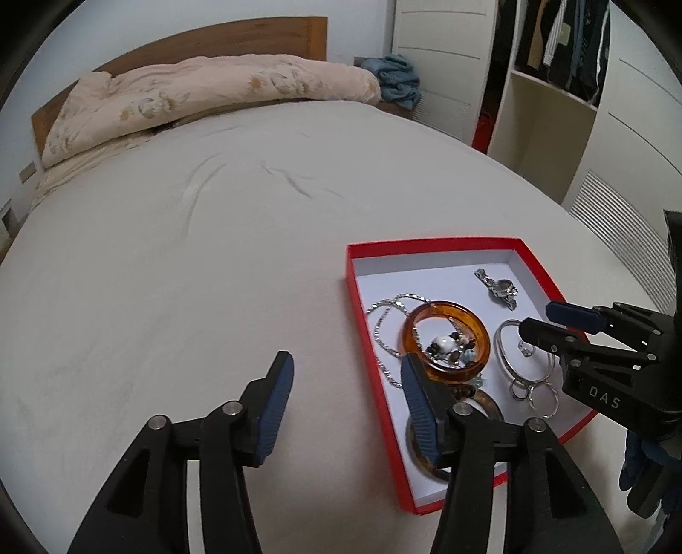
Q: Find the distance between the spot at (x=480, y=120) and the camera.
A. 42 in
B. 23 in
C. 13 in
A: A
Q: Please compare the spot at (x=490, y=301) and the spot at (x=177, y=440) and say which is nearer to the camera.
A. the spot at (x=177, y=440)
B. the spot at (x=490, y=301)
A: A
Q: The spot at (x=372, y=356) is how far from the camera?
A. 7 in
B. 3 in
A: A
Q: Which is farther from the spot the photo was taken from, the spot at (x=560, y=272) or the spot at (x=245, y=418)?
A. the spot at (x=245, y=418)
B. the spot at (x=560, y=272)
A: B
Q: Estimate how far the spot at (x=177, y=440) lies from the spot at (x=490, y=301) in the physical scene.
A. 11 in
B. 20 in
A: A
Q: Along the viewing direction, how far away is the spot at (x=126, y=246)?
A. 11 in
B. 16 in
C. 25 in
D. 38 in
A: A
Q: Estimate the real-world distance between the spot at (x=245, y=418) and the spot at (x=480, y=120).
A. 41 in
B. 62 in
A: B
